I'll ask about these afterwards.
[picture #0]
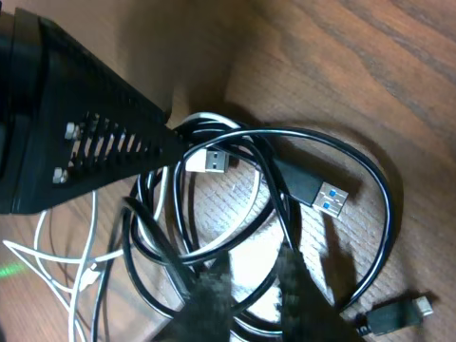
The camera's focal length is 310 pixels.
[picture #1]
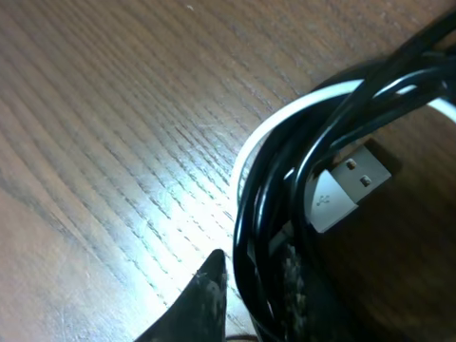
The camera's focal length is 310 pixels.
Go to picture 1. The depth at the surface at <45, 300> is 140 mm.
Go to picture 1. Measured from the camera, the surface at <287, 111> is 87 mm away.
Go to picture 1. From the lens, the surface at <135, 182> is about 117 mm away.
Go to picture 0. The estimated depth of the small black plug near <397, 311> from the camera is 127 mm.
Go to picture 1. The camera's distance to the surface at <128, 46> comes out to 110 mm.
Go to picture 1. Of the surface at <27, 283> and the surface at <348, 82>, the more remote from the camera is the surface at <27, 283>.
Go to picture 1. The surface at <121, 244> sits 123 mm from the camera.
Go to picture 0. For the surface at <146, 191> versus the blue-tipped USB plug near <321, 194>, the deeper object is the surface at <146, 191>.
